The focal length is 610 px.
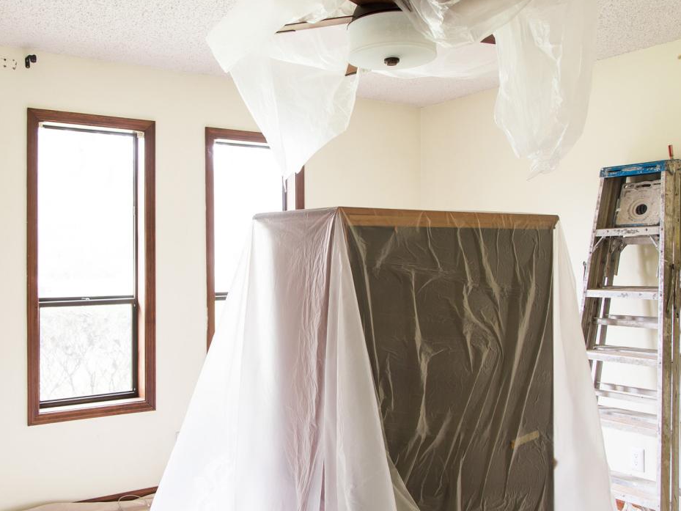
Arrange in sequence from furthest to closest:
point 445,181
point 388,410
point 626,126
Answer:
point 445,181 > point 626,126 > point 388,410

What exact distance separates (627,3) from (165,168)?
7.38 feet

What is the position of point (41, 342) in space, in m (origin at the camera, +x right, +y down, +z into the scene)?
(-1.48, 0.43, 2.90)

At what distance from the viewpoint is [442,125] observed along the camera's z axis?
13.6 feet

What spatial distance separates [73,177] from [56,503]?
63.0 inches

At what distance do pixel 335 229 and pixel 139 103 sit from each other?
210 cm

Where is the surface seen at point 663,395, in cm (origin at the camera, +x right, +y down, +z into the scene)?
(131, 57, 258)

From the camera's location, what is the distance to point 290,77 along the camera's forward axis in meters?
1.94

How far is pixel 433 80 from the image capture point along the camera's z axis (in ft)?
11.6

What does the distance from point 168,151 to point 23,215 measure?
31.6 inches

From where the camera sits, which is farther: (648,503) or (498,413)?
(648,503)

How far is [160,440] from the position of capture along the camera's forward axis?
3.15 m

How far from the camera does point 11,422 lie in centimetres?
275

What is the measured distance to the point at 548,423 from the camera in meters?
1.79

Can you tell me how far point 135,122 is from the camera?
3092mm

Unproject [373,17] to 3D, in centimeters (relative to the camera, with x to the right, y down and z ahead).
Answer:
(10, -71, 181)

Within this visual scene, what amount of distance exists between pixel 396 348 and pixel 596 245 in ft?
6.13

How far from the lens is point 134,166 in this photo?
10.4 feet

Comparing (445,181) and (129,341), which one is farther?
(445,181)

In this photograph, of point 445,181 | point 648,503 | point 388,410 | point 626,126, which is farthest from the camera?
point 445,181

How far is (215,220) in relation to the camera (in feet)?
11.2

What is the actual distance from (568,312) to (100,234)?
7.55ft
